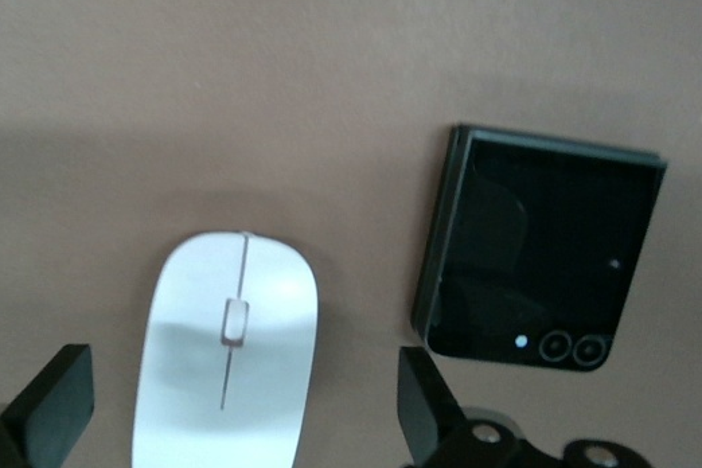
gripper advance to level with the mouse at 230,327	7 mm
